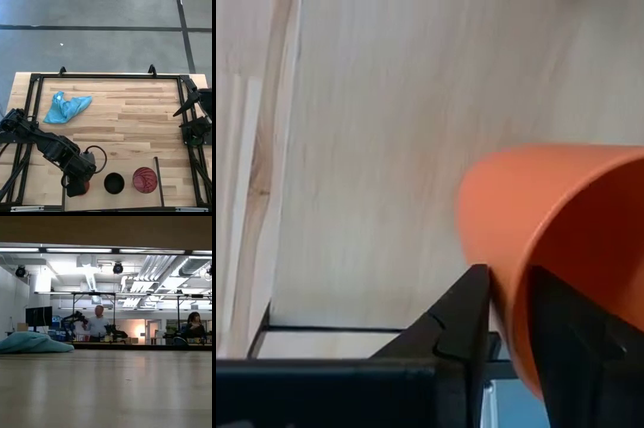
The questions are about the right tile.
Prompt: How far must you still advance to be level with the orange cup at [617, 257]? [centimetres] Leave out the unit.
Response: 4.1

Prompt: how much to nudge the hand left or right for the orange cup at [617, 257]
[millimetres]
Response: right 45

